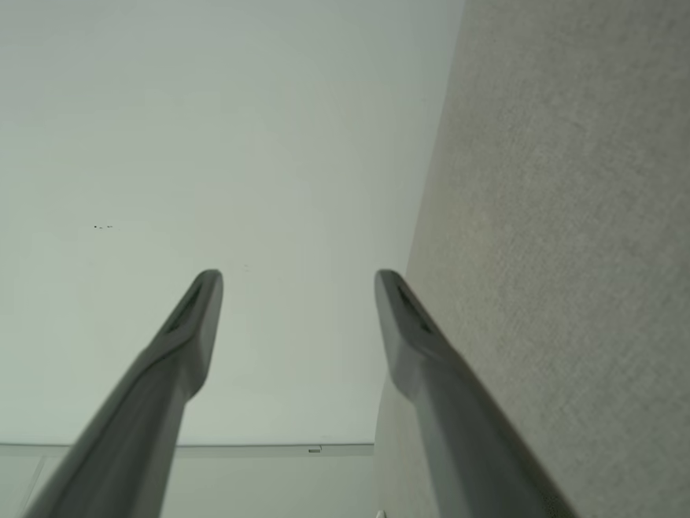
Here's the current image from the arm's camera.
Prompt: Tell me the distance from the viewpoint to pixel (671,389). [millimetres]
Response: 154 millimetres

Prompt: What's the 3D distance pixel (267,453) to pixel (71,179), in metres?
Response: 0.906 metres

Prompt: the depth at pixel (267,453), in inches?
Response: 43.3 inches

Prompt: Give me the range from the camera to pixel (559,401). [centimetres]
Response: 20.9 centimetres

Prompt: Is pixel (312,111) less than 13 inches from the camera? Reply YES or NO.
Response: NO

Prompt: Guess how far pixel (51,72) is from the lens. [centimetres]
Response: 48.6 centimetres

